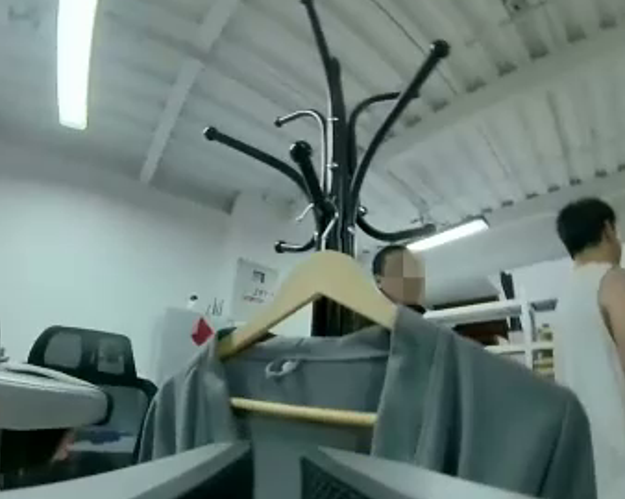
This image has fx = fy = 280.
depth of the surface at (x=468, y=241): 321.7 cm
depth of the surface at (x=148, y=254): 213.7 cm
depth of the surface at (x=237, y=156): 235.6 cm
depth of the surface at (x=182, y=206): 250.4 cm
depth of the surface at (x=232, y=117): 198.2 cm
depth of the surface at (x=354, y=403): 22.0 cm
